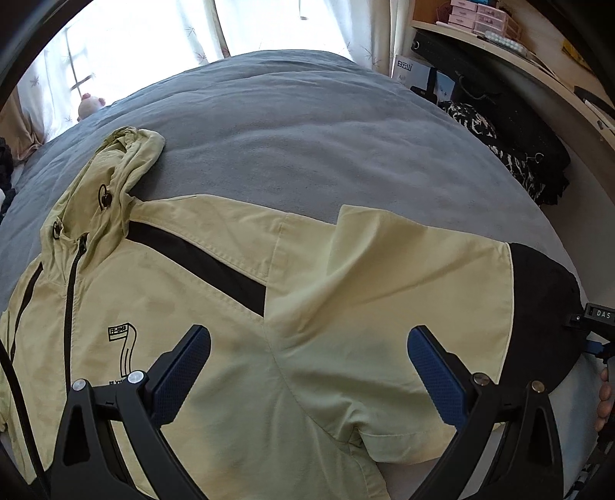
the pale yellow hooded jacket at [215, 308] range from camera ... 6.9 in.
Distance (the spot at [370, 189], the pale yellow hooded jacket at [215, 308]) ... 8.3 in.
the grey bed at [308, 127] distance from lens ... 13.2 in.
depth of the spot at [257, 292] ... 7.3 in.
